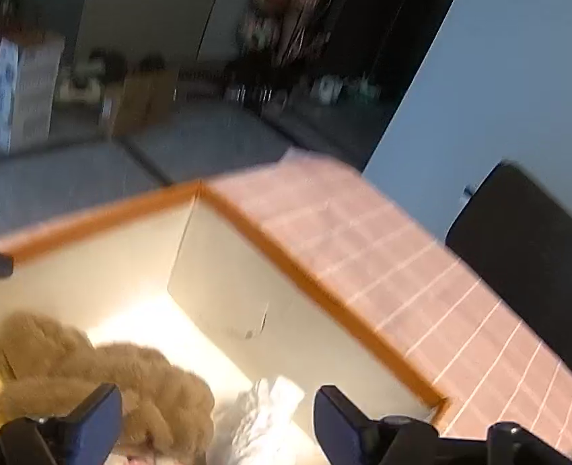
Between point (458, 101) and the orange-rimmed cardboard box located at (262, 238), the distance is 5.8ft.
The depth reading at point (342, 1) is 9.0ft.
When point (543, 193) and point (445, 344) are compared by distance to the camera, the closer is point (445, 344).
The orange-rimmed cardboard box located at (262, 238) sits 1.1ft from the camera.
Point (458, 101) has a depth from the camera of 6.1ft.
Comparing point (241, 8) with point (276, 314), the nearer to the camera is point (276, 314).
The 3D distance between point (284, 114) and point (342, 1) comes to 2.6ft.
